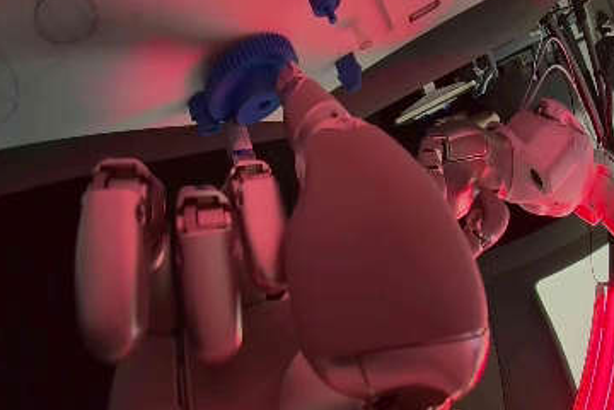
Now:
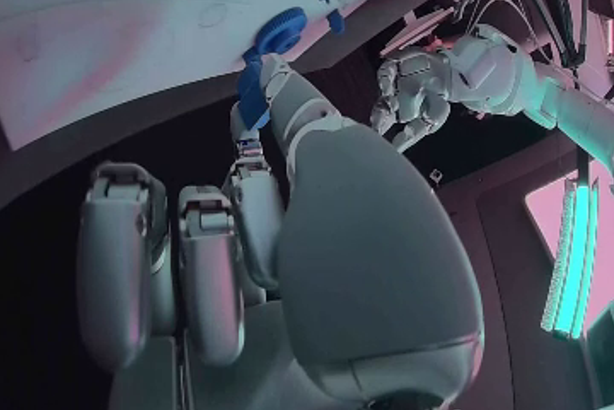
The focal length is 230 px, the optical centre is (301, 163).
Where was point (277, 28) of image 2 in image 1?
[234, 61]
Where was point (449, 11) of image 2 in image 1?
[470, 84]
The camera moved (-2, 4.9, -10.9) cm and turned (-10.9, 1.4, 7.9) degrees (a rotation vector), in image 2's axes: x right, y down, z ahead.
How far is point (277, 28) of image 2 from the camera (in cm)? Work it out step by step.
In image 1: (234, 61)
Lens distortion: too large to triangulate
Depth ≈ 21.0 cm
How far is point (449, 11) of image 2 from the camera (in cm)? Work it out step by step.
In image 1: (470, 84)
Lens distortion: too large to triangulate
Depth ≈ 118.8 cm
